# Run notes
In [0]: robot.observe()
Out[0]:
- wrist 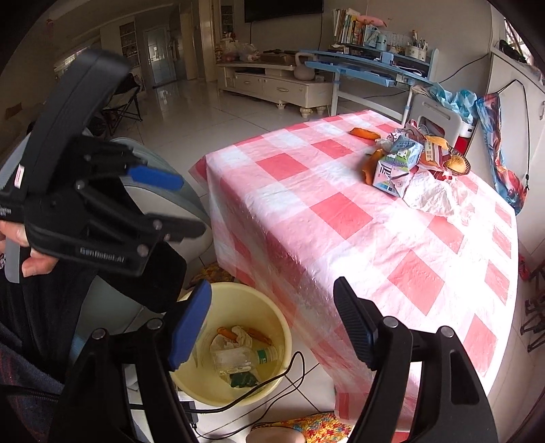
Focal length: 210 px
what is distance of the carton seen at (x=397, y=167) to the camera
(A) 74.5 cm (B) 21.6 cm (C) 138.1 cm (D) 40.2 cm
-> B
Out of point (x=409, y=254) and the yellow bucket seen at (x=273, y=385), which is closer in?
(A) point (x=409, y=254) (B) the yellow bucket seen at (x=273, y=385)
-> A
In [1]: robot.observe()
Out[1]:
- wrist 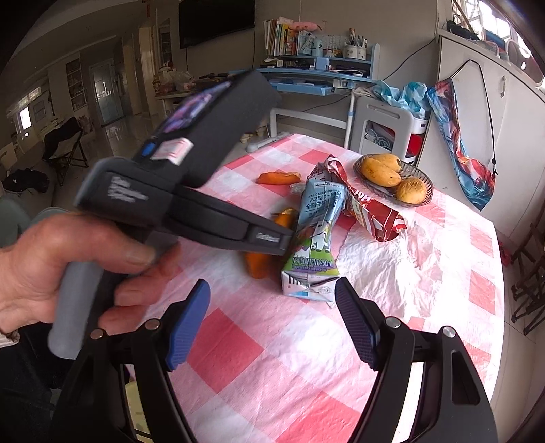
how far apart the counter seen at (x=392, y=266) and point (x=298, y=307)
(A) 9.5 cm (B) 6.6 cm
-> A
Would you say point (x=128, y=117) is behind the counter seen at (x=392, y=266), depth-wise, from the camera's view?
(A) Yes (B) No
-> A
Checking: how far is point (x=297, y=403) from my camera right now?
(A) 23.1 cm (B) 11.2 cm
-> B
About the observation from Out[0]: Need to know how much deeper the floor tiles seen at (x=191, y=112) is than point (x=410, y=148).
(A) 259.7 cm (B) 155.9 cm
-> B
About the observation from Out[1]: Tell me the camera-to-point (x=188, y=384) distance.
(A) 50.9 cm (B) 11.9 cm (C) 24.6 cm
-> B
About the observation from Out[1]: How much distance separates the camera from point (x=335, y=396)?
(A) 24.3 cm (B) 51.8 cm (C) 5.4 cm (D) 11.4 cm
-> D
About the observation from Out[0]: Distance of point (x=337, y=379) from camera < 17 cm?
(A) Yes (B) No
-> B
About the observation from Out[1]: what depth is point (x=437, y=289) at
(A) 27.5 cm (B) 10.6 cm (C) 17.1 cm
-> C
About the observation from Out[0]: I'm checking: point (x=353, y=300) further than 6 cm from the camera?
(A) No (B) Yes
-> B
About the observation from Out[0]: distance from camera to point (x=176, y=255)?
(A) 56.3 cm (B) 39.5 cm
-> B
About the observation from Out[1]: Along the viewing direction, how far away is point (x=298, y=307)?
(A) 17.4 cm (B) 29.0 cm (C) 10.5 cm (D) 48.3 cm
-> A
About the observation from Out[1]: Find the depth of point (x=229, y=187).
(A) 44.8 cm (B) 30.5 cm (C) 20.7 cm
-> B
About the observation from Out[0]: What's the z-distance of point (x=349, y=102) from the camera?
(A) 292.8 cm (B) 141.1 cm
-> B
